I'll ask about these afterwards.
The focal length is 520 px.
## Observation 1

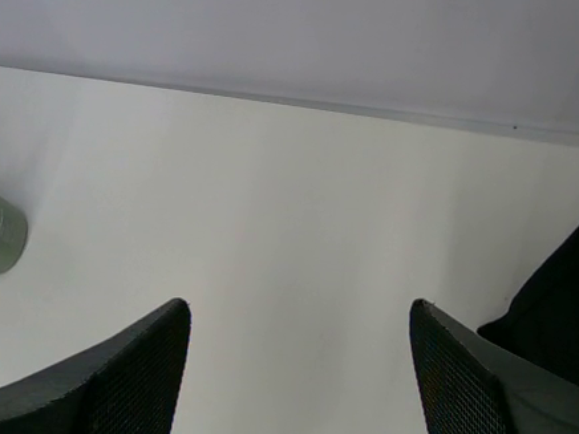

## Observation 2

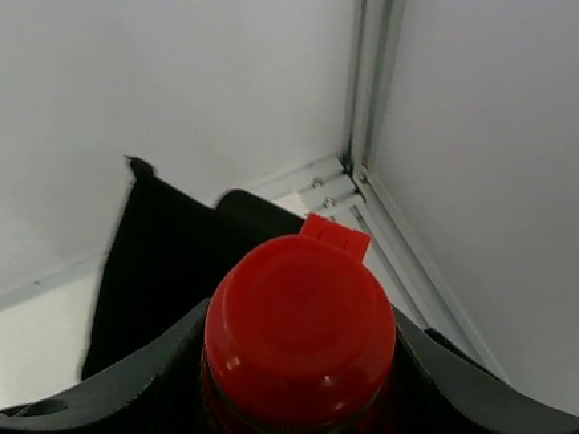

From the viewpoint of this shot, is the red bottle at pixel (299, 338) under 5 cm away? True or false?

false

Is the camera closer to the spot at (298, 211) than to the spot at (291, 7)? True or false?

false

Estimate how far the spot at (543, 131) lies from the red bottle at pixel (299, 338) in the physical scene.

30.1 cm

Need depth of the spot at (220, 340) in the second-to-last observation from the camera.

50.0 cm

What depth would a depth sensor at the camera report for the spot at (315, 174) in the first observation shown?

56.0 cm

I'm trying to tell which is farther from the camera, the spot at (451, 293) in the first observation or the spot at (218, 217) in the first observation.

the spot at (218, 217) in the first observation

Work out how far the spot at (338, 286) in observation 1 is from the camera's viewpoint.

50.0 cm

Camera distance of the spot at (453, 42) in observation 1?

46.8 cm

